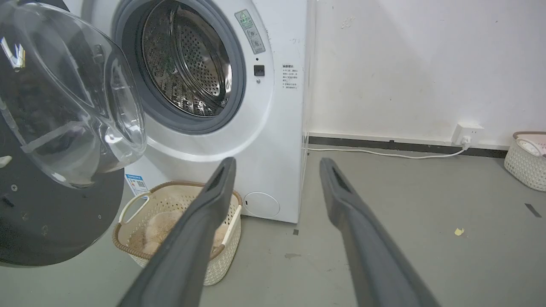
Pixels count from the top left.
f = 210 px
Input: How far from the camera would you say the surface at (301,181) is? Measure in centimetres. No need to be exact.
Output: 56
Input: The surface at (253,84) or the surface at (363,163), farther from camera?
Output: surface at (363,163)
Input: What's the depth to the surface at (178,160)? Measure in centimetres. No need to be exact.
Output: 62
